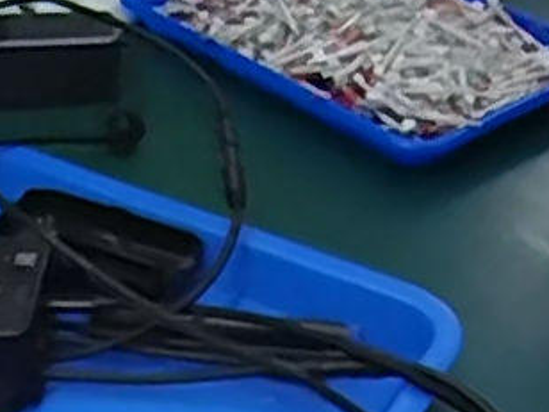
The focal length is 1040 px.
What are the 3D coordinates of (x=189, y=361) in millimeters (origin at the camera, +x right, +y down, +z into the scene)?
(-40, 73, 494)

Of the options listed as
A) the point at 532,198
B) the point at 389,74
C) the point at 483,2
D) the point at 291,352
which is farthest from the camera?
the point at 483,2

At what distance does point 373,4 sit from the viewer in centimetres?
78.5

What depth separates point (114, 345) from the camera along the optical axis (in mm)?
504

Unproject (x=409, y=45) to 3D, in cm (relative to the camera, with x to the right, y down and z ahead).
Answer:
(9.5, -11.3, 73.3)

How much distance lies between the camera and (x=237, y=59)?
2.422 feet

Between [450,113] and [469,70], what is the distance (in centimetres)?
4.4

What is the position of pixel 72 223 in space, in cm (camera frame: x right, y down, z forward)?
(-11.1, 1.0, 57.8)

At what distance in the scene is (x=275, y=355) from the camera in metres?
0.481

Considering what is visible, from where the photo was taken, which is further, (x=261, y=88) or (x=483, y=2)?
(x=483, y=2)

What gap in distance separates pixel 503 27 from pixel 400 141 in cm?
18.2

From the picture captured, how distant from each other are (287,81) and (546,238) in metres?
0.213

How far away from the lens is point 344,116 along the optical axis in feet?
2.227

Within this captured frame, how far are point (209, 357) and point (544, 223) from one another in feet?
0.758

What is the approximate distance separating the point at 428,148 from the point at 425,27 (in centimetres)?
13.9

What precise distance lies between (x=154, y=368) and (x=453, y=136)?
261 mm

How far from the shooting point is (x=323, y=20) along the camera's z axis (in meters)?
0.773

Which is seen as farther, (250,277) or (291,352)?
(250,277)

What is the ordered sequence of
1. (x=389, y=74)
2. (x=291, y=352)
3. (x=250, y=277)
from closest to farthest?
1. (x=291, y=352)
2. (x=250, y=277)
3. (x=389, y=74)

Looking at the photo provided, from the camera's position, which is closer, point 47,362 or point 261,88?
point 47,362

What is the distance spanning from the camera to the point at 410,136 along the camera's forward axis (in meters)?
0.672

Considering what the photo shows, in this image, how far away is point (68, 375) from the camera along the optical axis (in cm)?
49.4

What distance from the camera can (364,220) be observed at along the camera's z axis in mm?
675
